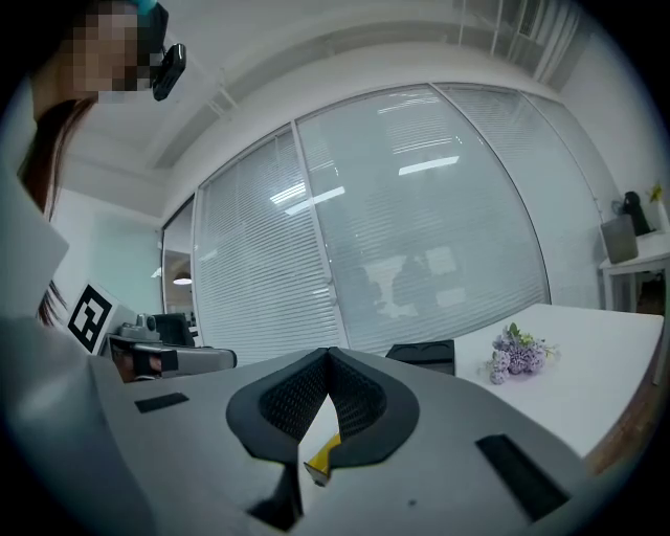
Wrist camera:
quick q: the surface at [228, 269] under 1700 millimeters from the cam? yep
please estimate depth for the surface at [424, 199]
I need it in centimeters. 61.4 centimeters
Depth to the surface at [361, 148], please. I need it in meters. 0.723 meters
